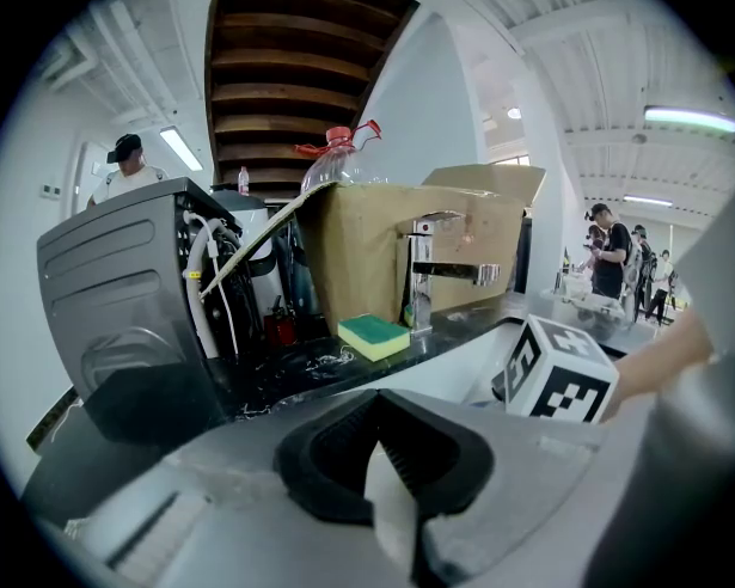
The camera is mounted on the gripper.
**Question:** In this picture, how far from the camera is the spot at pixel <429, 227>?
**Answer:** Approximately 241 mm.

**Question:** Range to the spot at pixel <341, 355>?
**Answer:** Approximately 219 mm.

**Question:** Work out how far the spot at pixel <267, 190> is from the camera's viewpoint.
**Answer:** Approximately 1734 mm.

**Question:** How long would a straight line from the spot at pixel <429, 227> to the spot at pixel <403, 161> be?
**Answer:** Approximately 1133 mm.

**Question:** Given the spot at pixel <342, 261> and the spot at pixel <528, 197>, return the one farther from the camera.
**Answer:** The spot at pixel <528, 197>.

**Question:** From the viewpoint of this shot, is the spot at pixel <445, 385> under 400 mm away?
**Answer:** Yes.

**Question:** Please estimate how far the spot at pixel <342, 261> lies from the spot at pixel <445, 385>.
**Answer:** Approximately 259 mm.

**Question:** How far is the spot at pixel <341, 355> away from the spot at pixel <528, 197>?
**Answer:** Approximately 682 mm.

